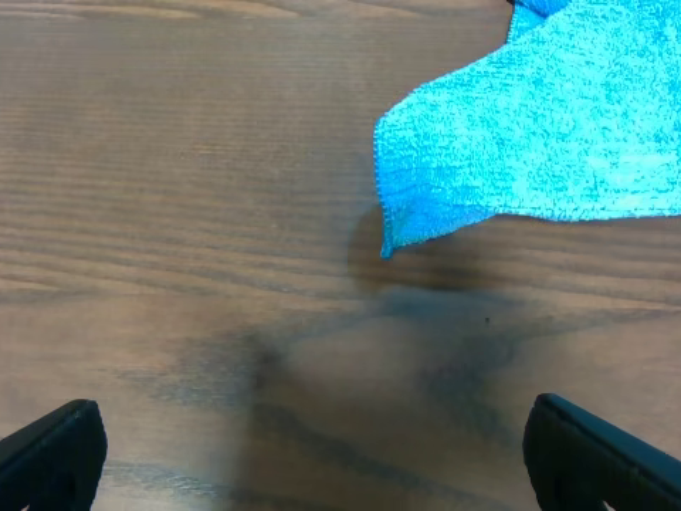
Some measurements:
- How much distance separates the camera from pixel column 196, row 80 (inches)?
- 9.9 in
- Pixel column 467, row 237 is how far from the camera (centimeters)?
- 21.3 cm
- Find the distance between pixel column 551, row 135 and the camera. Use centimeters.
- 22.9 cm
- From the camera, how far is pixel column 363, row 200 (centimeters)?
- 22.0 cm
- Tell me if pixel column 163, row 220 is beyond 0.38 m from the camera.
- No
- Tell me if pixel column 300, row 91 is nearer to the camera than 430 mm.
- Yes
